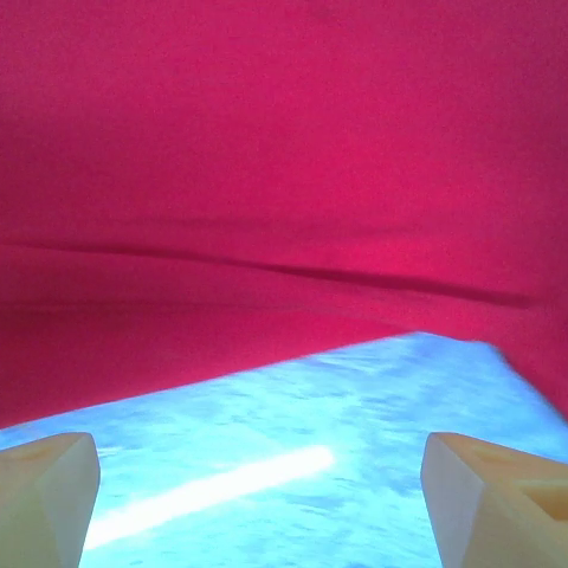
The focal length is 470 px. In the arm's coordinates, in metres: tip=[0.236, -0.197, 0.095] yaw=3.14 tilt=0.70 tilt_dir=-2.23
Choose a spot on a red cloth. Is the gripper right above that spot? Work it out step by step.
Red cloth: at (133, 198)
Going straight down, the gripper lands at: (157, 401)
Gap right in the image ≈ -0.011 m
Gap up in the image ≈ 0.071 m
Image right, in the arm's axes = (cos(yaw), sin(yaw)) = (cos(3.14), sin(3.14)) = (-1.000, 0.002)
Image up, in the arm's axes = (-sin(yaw), cos(yaw)) = (-0.002, -1.000)
Move = gap right × image right + gap up × image up = -0.011 × (-1.000, 0.002) + 0.071 × (-0.002, -1.000) = (0.011, -0.071) m
Goal = tip + move = (0.236, -0.197) + (0.011, -0.071) = (0.247, -0.268) m
Length of the move = √(0.011² + (-0.071)²) = 0.072 m
Lined up (within 0.02 m)? 0.072 ≥ 0.02, so no
